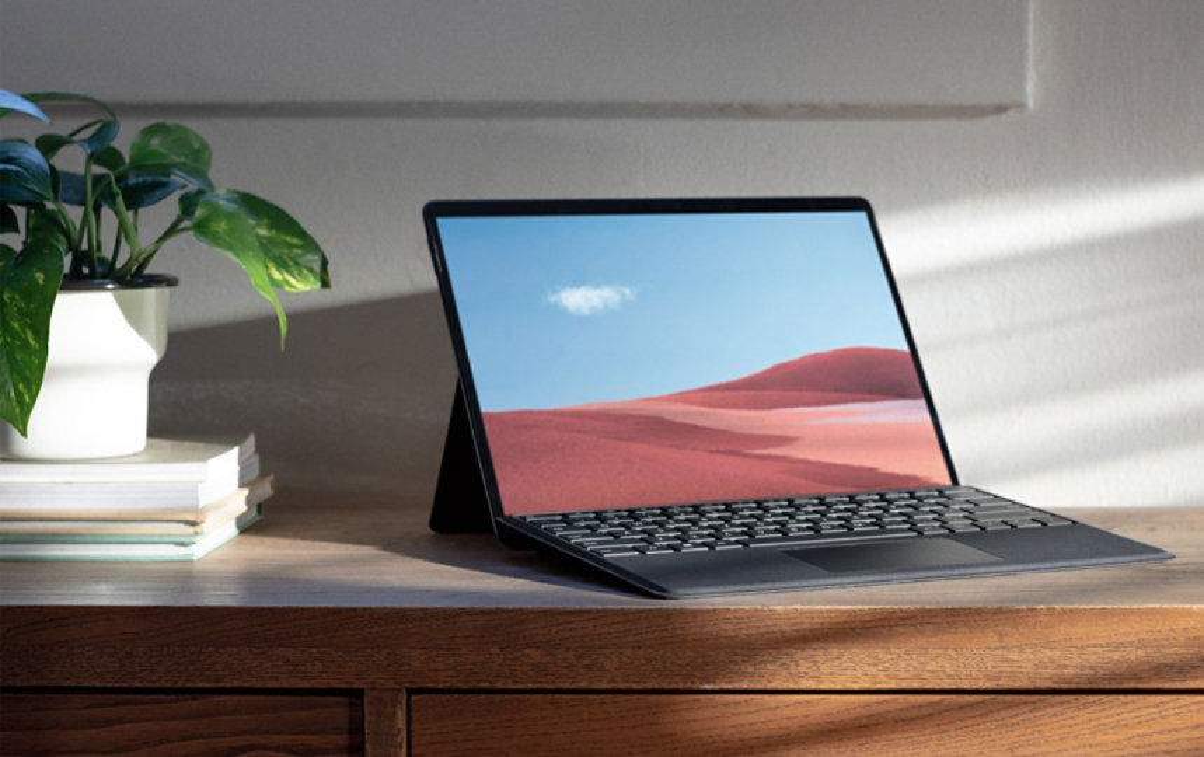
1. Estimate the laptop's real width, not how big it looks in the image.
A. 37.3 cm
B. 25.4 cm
B
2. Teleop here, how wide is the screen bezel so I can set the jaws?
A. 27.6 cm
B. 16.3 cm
A
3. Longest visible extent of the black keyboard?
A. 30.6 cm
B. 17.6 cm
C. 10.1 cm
A
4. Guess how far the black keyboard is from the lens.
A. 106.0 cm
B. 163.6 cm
A
